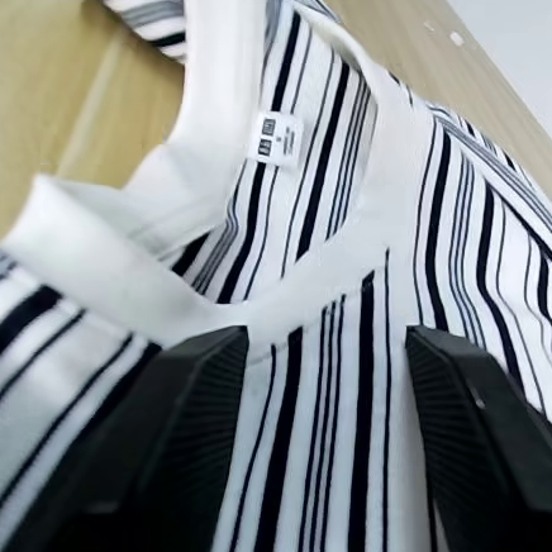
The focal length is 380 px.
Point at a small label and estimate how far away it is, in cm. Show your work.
Pixel: (276, 131)
Edges: (252, 135), (300, 143)
Span in pixels = √((300 - 252)² + (143 - 135)²) = 49 px
True span ≈ 2.0 cm
Depth = focal length · true span / span in pixels = 380 · 2.0 / 49 = 15.5 cm
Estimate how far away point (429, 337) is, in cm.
8.9
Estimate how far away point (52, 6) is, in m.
0.14
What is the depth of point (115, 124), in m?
0.14
